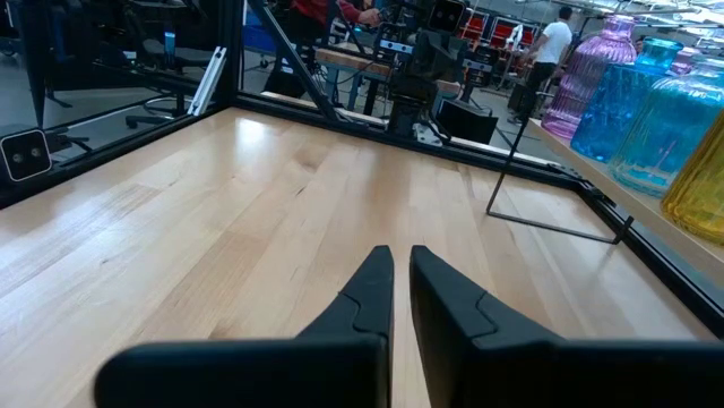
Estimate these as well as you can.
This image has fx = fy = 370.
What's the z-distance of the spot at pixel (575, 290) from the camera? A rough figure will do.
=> Somewhere near 16 in.
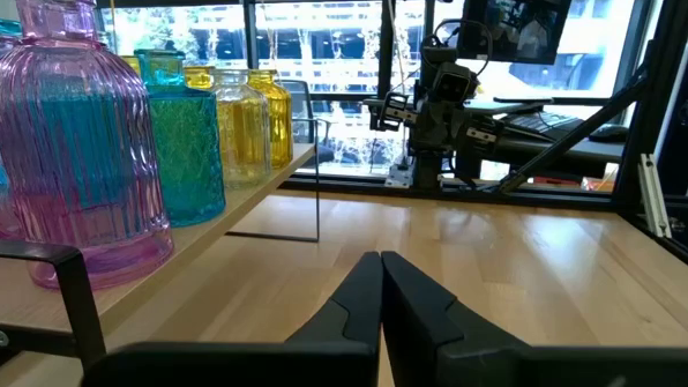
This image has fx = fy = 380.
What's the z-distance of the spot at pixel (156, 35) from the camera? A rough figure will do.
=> Somewhere near 70 in.
